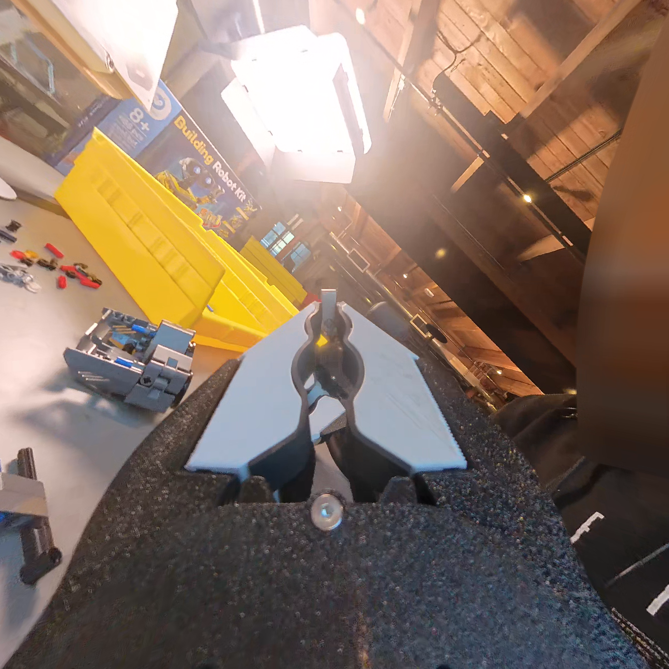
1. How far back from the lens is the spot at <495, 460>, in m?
0.065 metres
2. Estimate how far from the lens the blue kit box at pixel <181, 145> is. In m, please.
0.526 metres
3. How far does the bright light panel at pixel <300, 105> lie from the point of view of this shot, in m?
0.591 metres
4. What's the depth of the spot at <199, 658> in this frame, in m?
0.037 metres
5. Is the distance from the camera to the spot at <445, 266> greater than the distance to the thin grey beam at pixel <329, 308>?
Yep
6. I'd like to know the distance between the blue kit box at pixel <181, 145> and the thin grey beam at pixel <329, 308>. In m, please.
0.590 metres
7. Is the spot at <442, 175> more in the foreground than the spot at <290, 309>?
Nope
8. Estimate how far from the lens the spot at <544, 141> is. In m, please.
2.558 metres
